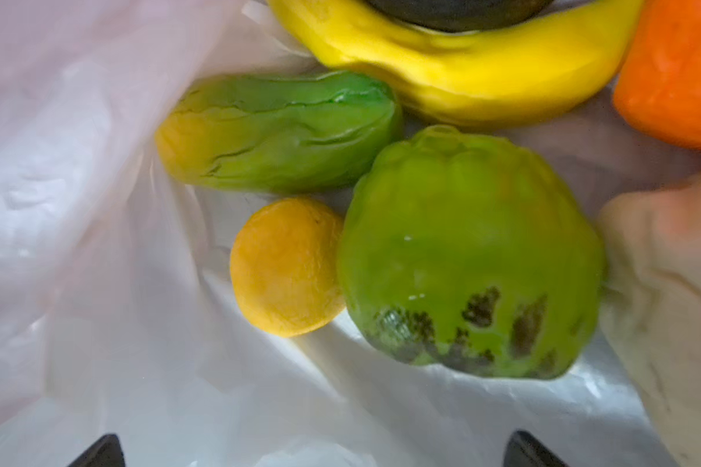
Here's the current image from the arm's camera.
Is 'go left' good advice for getting the gripper to the banana, judging by the camera view? no
If the picture were gradually cropped from its left side, which of the yellow fruit located at (286,244) or the banana would survive longer? the banana
If you cropped rows off the bottom of the photo one at a time, which of the yellow fruit located at (286,244) or the banana would disappear first? the yellow fruit
